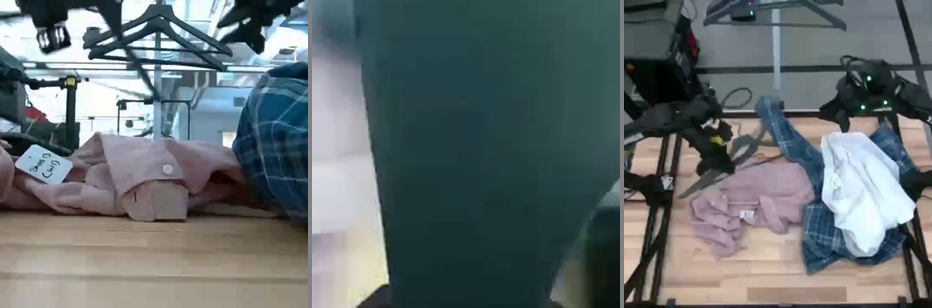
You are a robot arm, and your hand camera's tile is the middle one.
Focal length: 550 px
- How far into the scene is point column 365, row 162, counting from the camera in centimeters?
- 46.4 cm
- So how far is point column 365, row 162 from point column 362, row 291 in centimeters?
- 10.9 cm
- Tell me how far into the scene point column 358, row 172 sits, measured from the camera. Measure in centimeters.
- 45.5 cm
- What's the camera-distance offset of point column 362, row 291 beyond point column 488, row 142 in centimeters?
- 36.0 cm
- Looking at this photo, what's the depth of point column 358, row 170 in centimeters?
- 45.6 cm
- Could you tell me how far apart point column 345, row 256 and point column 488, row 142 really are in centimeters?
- 38.6 cm
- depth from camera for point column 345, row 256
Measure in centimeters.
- 44.4 cm
